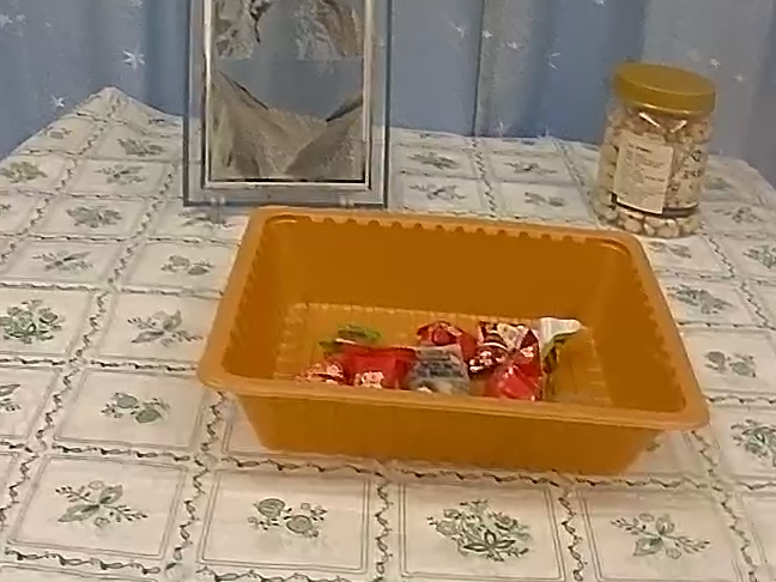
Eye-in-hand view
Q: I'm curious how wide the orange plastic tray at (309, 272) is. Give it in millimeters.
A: 275 mm
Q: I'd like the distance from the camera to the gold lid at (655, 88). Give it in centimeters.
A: 70.1 cm
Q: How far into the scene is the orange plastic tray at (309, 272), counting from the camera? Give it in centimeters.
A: 62.9 cm
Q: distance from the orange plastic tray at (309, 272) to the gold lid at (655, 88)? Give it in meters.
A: 0.357 m
